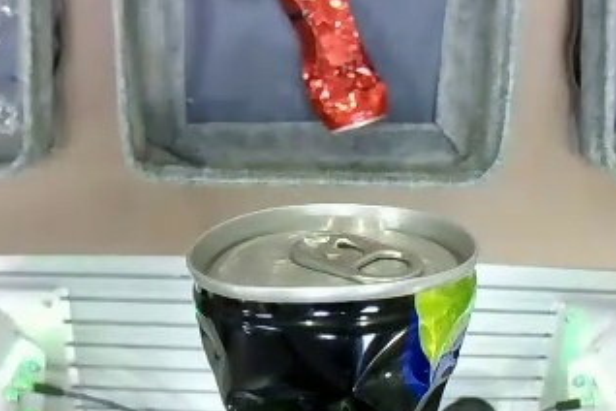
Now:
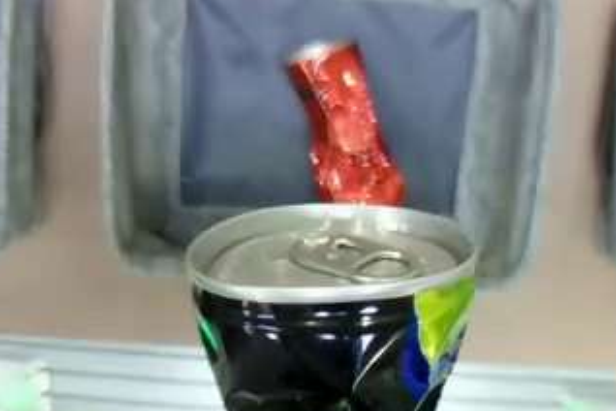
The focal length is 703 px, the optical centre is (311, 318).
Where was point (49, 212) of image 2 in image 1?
[68, 135]
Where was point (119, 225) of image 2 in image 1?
[132, 140]
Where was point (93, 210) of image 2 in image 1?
[109, 132]
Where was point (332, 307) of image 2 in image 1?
moved
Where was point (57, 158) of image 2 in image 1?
[74, 87]
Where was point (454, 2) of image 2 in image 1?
out of view
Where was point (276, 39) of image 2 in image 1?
out of view
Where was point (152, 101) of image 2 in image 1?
[158, 31]
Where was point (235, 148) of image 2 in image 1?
[235, 69]
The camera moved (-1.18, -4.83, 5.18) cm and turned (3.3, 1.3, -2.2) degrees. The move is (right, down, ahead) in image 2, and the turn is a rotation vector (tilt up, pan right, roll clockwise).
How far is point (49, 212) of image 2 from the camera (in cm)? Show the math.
Match in image 1: (68, 135)
Lens distortion: too large to triangulate
Depth ≈ 52.0 cm
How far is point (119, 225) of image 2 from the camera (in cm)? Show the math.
Match in image 1: (132, 140)
Lens distortion: too large to triangulate
Depth ≈ 44.9 cm
